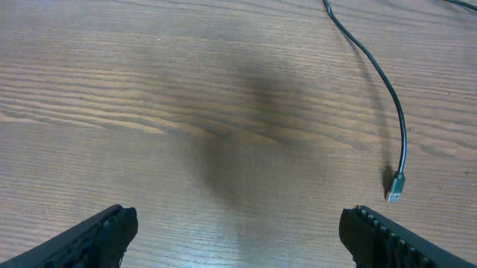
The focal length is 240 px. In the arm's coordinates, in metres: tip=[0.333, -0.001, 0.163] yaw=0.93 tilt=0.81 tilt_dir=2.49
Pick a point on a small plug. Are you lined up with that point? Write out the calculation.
Small plug: pixel (393, 196)
Spot straight below the gripper: (236, 223)
Error right in the picture ~ 0.171 m
Error up in the picture ~ 0.029 m
Picture right, in the arm's axes = (cos(yaw), sin(yaw)) = (cos(0.93), sin(0.93)) = (0.598, 0.802)
Picture up, in the arm's axes = (-sin(yaw), cos(yaw)) = (-0.802, 0.598)
Move = error right * picture right + error up * picture up = 0.171 * (0.598, 0.802) + 0.029 * (-0.802, 0.598) = (0.079, 0.154) m
Target = tip + move = (0.333, -0.001) + (0.079, 0.154) = (0.412, 0.153) m
Distance to move = sqrt(0.079**2 + 0.154**2) = 0.173 m
Lined up (within 0.02 m)? 0.173 >= 0.02, so no
